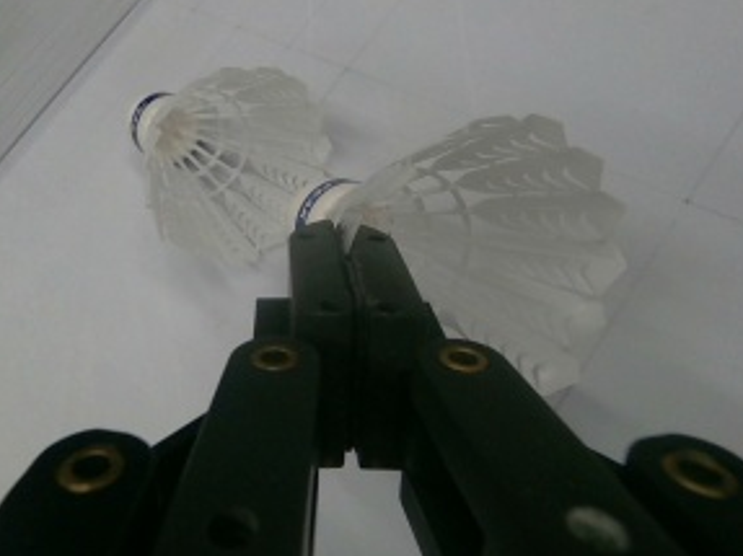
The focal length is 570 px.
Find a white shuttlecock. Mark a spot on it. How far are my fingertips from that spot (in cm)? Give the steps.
Where the fingertips would meet: at (336, 288), depth ≈ 11.2 cm
White shuttlecock: at (229, 138), depth ≈ 20.5 cm
Forward = object depth − fingertip depth = 20.5 − 11.2 = 9.3 cm
Right of the fingertips ≈ -3.2 cm
Down from the fingertips ≈ -4.9 cm
Total distance = √(forward² + right² + down²) = √(9.3² + (-3.2)² + (-4.9)²) = 11.0 cm
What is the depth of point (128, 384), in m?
0.192
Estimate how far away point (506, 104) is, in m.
0.186
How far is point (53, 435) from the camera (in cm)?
19.5
